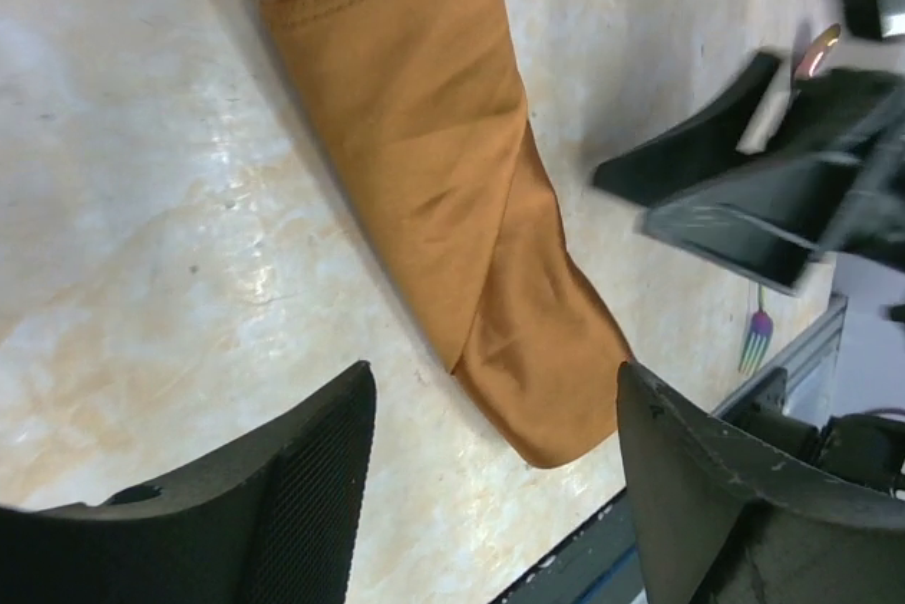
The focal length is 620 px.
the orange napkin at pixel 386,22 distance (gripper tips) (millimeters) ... 112
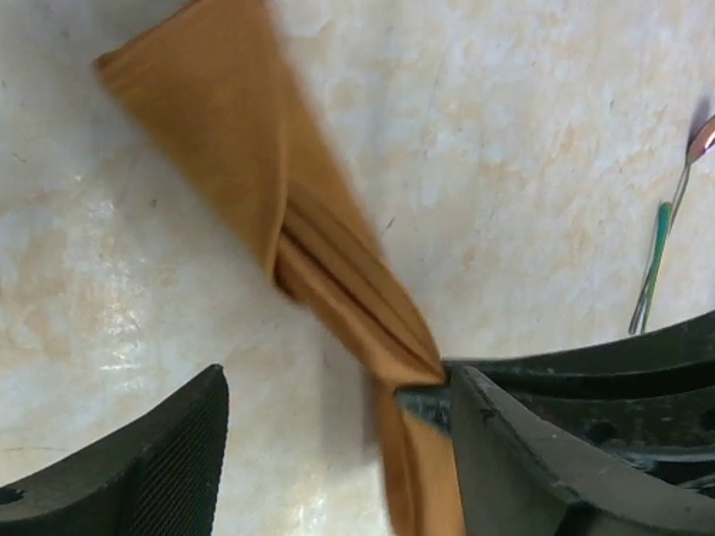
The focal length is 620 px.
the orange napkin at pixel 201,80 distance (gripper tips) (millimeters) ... 105
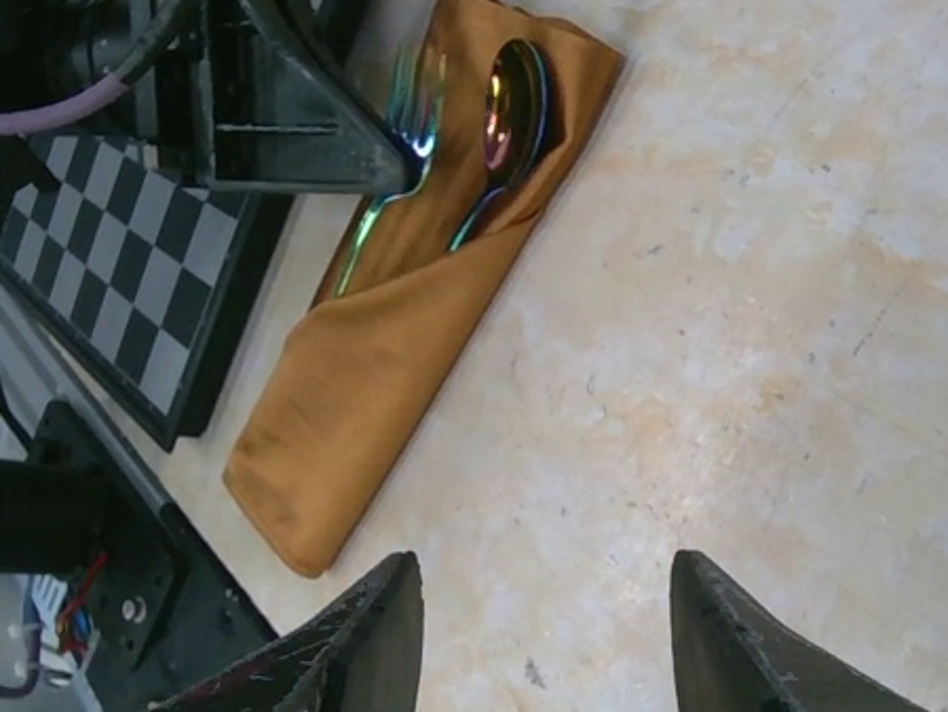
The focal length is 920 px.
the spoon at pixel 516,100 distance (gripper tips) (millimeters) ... 241
